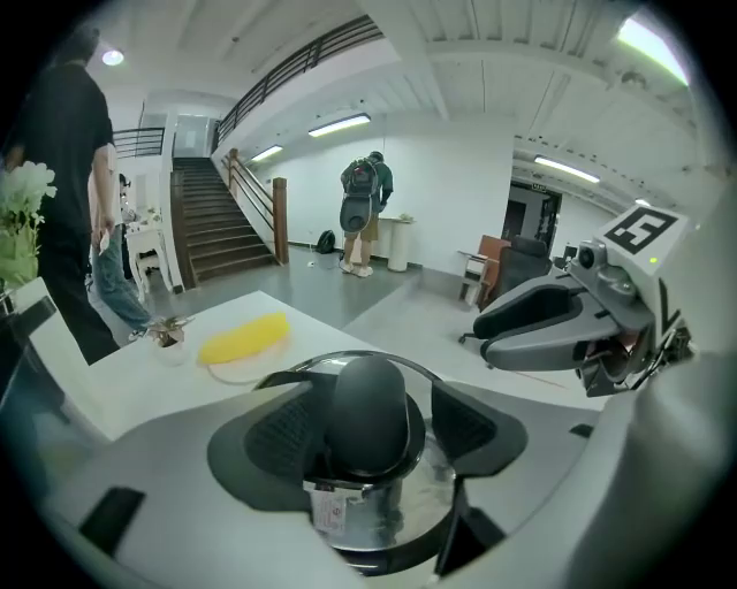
Q1. What's the z-distance of the spot at pixel column 321, row 241 from the camera?
A1. 3.4 m

Q2. How far does the spot at pixel column 440, row 366 lie from the point of view of this shot?
A2. 1.3 m

Q3. how far is it the spot at pixel column 321, row 241 to the spot at pixel column 440, row 366
A3. 3.1 m

